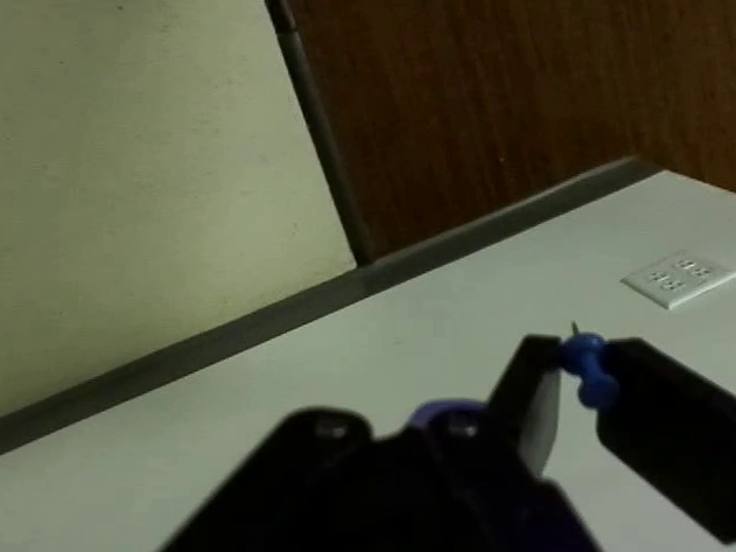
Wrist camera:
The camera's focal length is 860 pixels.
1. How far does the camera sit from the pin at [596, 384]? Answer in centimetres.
15.6
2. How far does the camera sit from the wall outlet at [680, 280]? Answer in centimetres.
116.1
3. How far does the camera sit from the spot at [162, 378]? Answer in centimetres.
136.1
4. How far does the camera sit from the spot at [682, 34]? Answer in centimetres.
161.8
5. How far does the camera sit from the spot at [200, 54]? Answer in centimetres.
135.9
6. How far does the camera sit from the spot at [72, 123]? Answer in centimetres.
133.3
